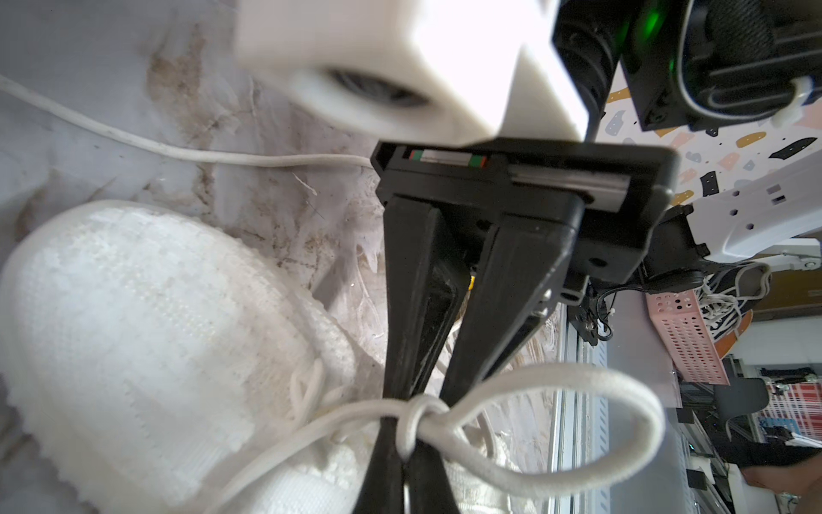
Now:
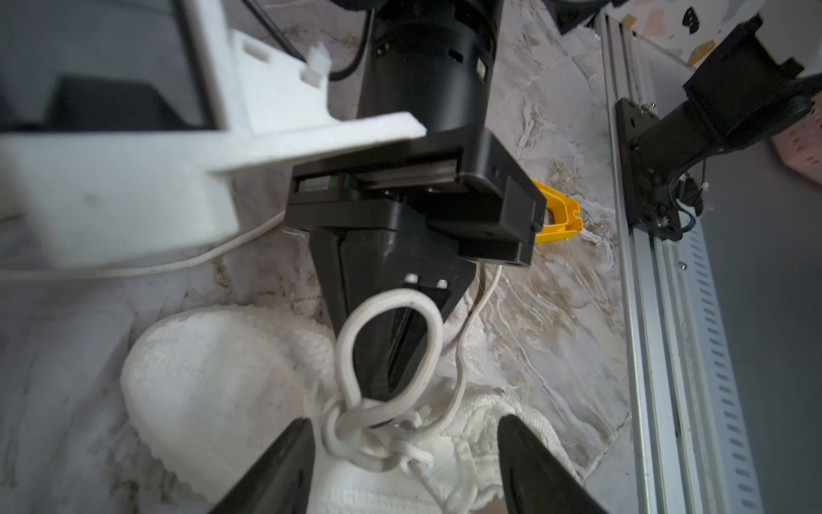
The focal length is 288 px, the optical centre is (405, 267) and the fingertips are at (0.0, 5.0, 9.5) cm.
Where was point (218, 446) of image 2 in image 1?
[146, 415]
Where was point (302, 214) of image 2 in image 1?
[397, 180]
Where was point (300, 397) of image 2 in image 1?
[281, 377]
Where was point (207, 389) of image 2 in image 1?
[156, 323]
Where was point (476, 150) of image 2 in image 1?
[670, 172]
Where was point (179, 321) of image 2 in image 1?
[147, 214]
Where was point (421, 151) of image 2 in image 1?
[588, 156]
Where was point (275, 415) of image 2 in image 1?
[239, 393]
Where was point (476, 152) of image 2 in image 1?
[671, 173]
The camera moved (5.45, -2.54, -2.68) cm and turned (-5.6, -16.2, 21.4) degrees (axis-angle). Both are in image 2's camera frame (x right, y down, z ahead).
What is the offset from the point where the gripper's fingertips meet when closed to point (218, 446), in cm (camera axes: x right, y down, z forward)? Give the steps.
In image 1: (146, 415)
Lens distortion: small
Corrected for the turn = (146, 415) rotated by (5.6, 16.2, -21.4) degrees = (322, 416)
Shift in x = 322 - 218 = 104 px
Pixels from centre = 322 - 405 = -83 px
Depth = (focal length · move right - pixels from centre · move ahead) / shift = (288 · 5.45 - (-83) · (-2.68)) / 104 = (1569.6 - 222.44) / 104 = 1347.16 / 104 = 13.0 cm
Right of the camera ≈ -8.5 cm
Down from the camera ≈ 7.5 cm
Offset = (right, down, depth) - fingertips = (-8.5, 7.5, 13.0) - (0.0, 5.0, 9.5) = (-8.5, 2.5, 3.5) cm
Between the fingers? no
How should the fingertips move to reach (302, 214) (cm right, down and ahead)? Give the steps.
In image 1: (397, 180)
Lens distortion: small
Corrected for the turn = (397, 180) rotated by (5.6, 16.2, -21.4) degrees = (440, 141)
Shift in x = 440 - 302 = 138 px
Pixels from centre = 440 - 405 = 35 px
Depth = (focal length · move right - pixels from centre · move ahead) / shift = (288 · 5.45 - 35 · (-2.68)) / 138 = (1569.6 - (-93.8)) / 138 = 1663.4 / 138 = 12.1 cm
Right of the camera = (x - centre x) · depth / focal length = (302 - 405) · 12.1 / 288 = -4.3 cm
Down from the camera = (y - centre y) · depth / focal length = (214 - 267) · 12.1 / 288 = -2.2 cm
Offset = (right, down, depth) - fingertips = (-4.3, -2.2, 12.1) - (0.0, 5.0, 9.5) = (-4.3, -7.2, 2.6) cm
Between the fingers? no
